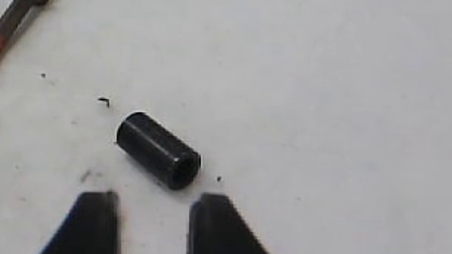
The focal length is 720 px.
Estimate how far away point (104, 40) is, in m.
0.36
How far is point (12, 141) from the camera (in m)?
0.32
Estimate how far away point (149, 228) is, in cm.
27.6
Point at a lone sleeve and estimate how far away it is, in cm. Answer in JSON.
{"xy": [160, 149], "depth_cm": 28.3}
